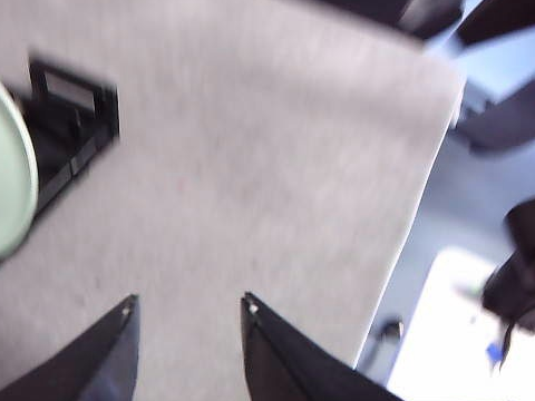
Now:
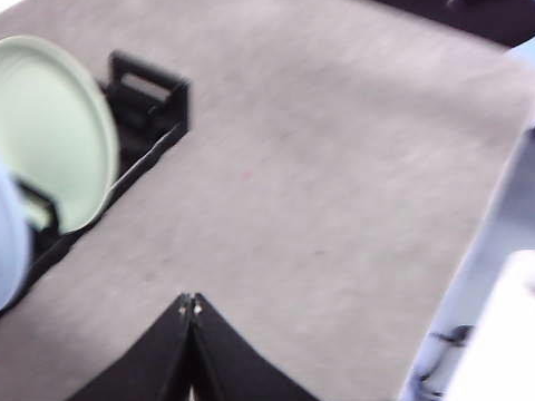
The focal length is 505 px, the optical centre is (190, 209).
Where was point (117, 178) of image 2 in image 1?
[41, 195]
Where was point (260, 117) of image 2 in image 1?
[191, 123]
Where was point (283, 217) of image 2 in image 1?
[218, 229]
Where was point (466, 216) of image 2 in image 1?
[395, 219]
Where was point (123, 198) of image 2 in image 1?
[49, 217]
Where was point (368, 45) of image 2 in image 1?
[296, 45]
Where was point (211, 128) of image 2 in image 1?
[141, 136]
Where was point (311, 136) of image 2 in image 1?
[243, 141]
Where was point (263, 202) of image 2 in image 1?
[197, 213]
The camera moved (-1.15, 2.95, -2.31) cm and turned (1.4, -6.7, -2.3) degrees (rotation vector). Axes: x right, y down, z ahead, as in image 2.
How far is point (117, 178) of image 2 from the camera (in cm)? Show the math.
In image 1: (41, 195)
Lens distortion: small
With the camera's turn undone = (41, 195) rotated by (-1.4, 6.7, 2.3) degrees = (104, 203)
Disparity in y = 203 - 178 = 25 px
Pixels from centre = 203 - 209 = -6 px
Depth = (focal length * move down - pixels from centre * move ahead) / disparity = (505 * 2.95 - (-6) * (-2.31)) / 25 = (1489.75 - 13.86) / 25 = 1475.89 / 25 = 59.0 cm
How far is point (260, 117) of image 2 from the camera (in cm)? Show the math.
In image 1: (191, 123)
Lens distortion: small
With the camera's turn undone = (191, 123) rotated by (-1.4, 6.7, 2.3) degrees = (253, 136)
Disparity in y = 136 - 117 = 19 px
Pixels from centre = 136 - 209 = -73 px
Depth = (focal length * move down - pixels from centre * move ahead) / disparity = (505 * 2.95 - (-73) * (-2.31)) / 19 = (1489.75 - 168.63) / 19 = 1321.12 / 19 = 69.5 cm
